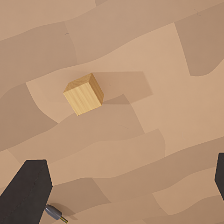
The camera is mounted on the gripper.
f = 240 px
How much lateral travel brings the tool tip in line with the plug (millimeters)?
Probably 89 mm to the left.
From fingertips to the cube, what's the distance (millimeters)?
I estimate 102 mm.
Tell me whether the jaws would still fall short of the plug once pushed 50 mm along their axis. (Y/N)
Y
